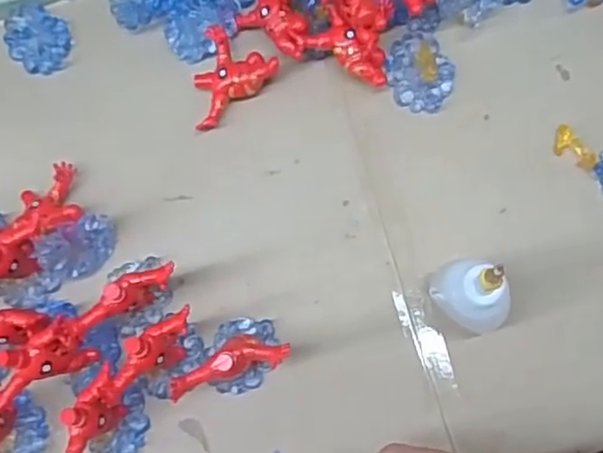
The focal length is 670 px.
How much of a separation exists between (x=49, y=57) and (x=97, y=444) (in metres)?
0.195

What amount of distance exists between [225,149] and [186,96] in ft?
0.109

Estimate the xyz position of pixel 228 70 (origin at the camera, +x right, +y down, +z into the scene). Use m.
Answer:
(-0.034, -0.073, 0.330)

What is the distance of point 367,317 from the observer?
12.16 inches

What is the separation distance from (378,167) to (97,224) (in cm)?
13.6

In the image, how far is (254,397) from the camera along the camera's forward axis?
307 millimetres

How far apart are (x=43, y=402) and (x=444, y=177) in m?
0.221

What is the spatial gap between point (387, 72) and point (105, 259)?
0.164 metres

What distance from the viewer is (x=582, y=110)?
1.026 ft

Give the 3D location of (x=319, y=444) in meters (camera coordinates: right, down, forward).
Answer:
(0.009, 0.102, 0.301)

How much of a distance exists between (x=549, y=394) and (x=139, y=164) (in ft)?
0.738

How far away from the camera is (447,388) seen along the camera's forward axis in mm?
297

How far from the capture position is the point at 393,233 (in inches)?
12.41

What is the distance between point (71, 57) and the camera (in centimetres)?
35.6

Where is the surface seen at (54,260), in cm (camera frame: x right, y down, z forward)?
(-11.3, 1.7, 31.2)

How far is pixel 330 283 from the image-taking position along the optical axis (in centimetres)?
31.4

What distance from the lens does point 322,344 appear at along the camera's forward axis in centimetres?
31.0

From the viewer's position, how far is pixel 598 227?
30.2cm
